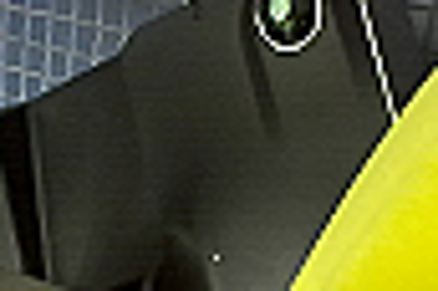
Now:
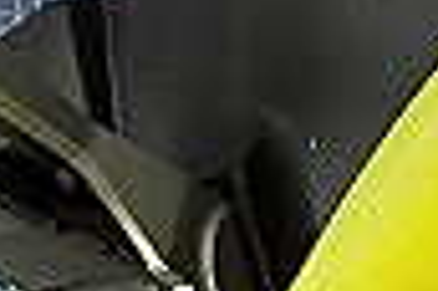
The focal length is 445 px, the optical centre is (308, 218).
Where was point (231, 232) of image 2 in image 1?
out of view
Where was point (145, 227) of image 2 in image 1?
out of view
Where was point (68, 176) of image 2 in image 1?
out of view
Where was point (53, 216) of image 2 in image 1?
out of view
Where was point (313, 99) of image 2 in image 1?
[214, 218]
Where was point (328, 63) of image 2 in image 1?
[225, 187]
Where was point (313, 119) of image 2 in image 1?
[216, 236]
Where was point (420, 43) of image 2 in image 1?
[300, 173]
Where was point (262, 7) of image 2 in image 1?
[166, 136]
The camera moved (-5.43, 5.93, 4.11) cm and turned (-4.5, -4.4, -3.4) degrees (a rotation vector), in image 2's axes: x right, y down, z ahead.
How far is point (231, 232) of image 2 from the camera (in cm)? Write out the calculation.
Match in image 1: out of view, so can't triangulate
Depth ~ 33.8 cm
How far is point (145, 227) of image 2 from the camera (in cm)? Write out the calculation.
Match in image 1: out of view, so can't triangulate
Depth ~ 28.5 cm
